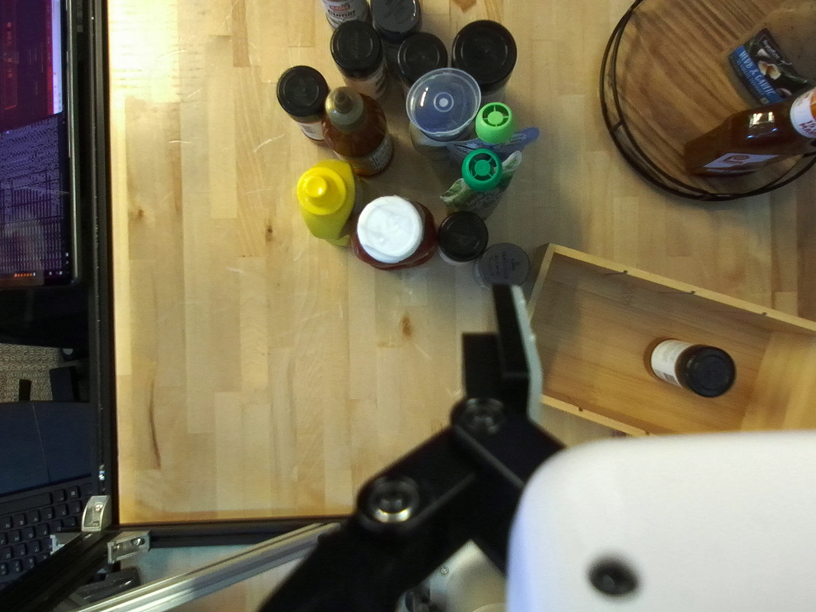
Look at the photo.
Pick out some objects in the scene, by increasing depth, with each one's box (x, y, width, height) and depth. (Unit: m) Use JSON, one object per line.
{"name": "yellow mustard bottle", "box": [296, 160, 62, 86], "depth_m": 0.472}
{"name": "spice jar", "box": [352, 196, 85, 74], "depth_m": 0.477}
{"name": "spice jar", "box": [324, 87, 69, 89], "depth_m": 0.481}
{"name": "clear plastic container", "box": [406, 68, 75, 74], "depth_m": 0.491}
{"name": "spice jar", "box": [452, 20, 65, 84], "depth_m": 0.498}
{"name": "spice jar", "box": [277, 66, 52, 78], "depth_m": 0.513}
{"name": "spice jar", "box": [330, 20, 57, 79], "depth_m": 0.514}
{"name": "spice jar", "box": [396, 32, 53, 62], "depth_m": 0.515}
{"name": "spice jar", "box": [474, 243, 56, 45], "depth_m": 0.516}
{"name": "spice jar", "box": [438, 211, 51, 55], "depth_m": 0.519}
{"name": "spice jar", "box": [649, 339, 87, 59], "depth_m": 0.520}

